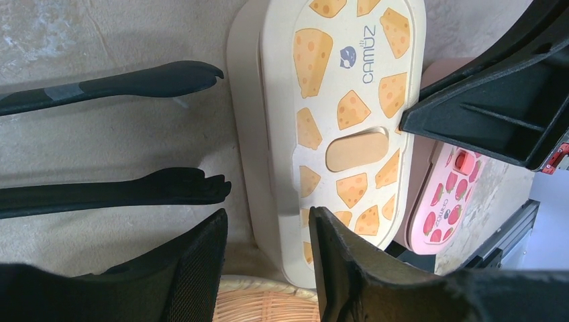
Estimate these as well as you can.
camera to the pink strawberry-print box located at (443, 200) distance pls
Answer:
approximately 10.4 inches
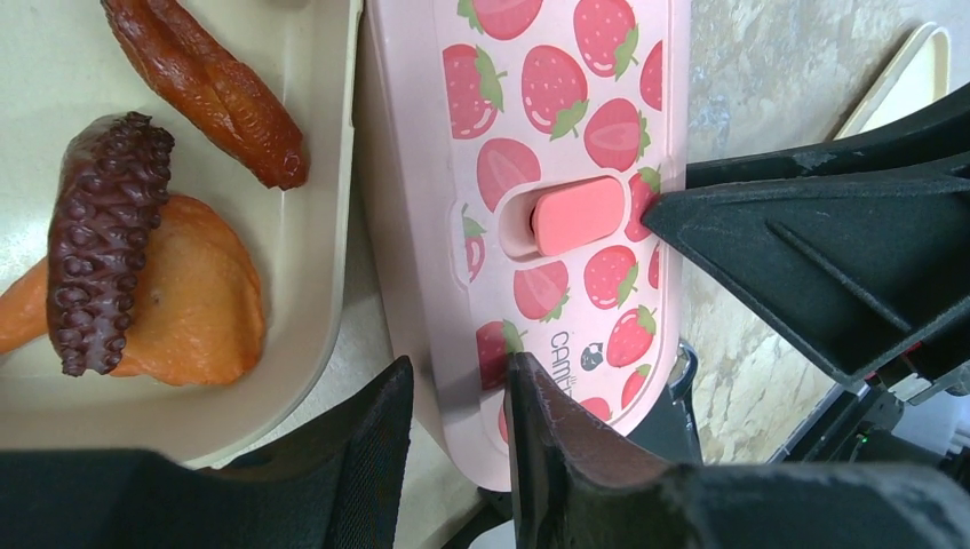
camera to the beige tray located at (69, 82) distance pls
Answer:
approximately 4.5 inches
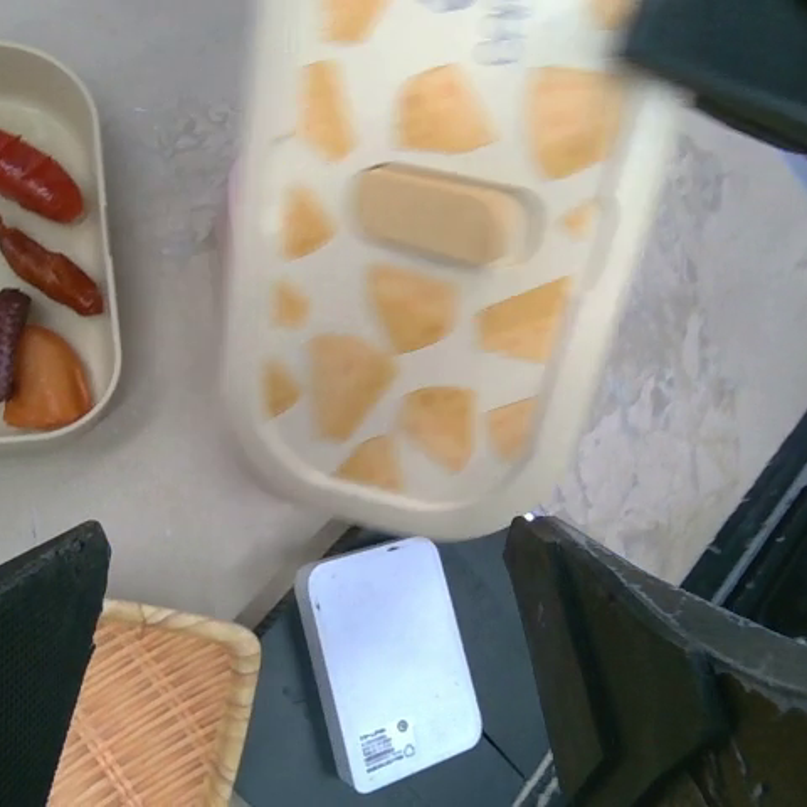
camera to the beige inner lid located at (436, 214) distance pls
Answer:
approximately 6.9 inches
